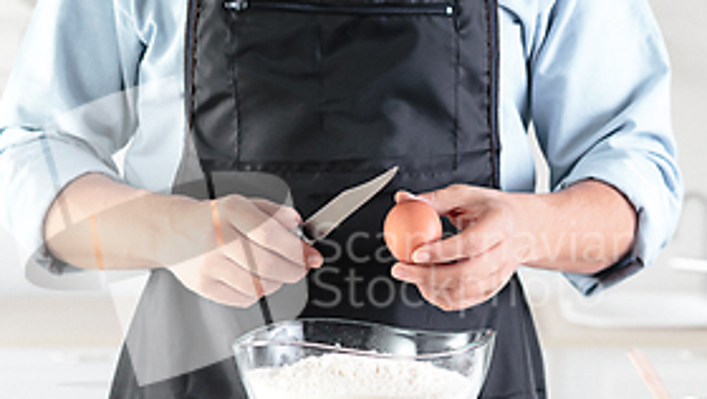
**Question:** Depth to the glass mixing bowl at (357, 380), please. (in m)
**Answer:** 1.60 meters.

